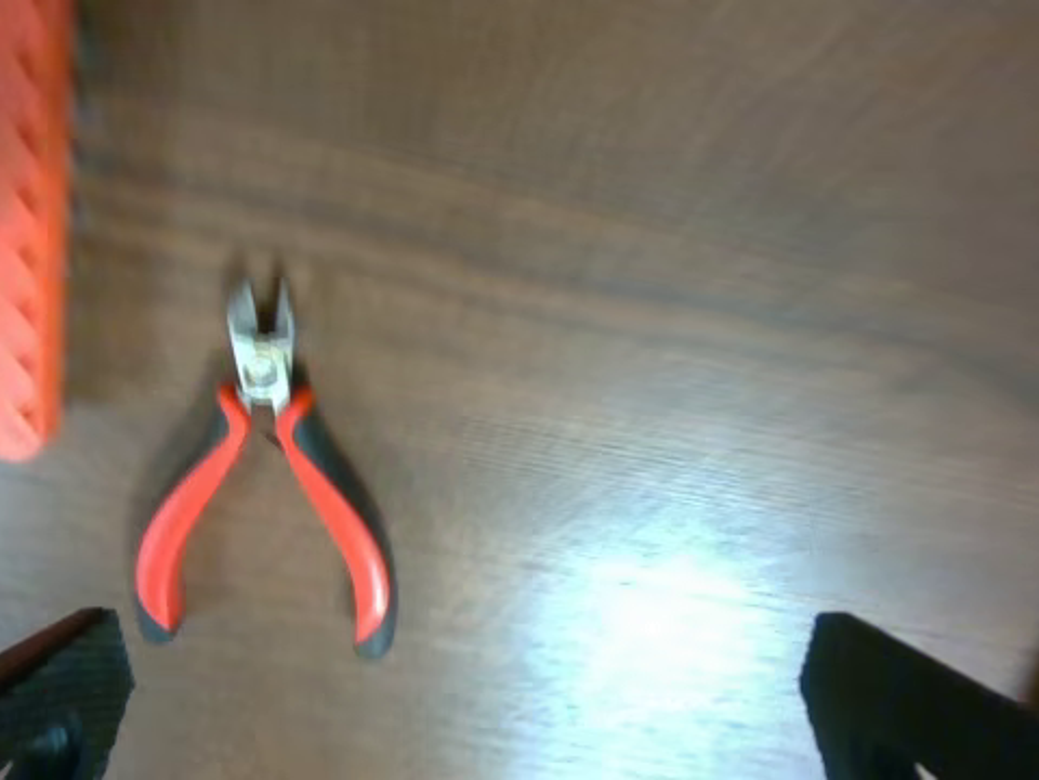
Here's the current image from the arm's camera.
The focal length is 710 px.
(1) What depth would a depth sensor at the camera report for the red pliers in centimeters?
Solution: 17.2
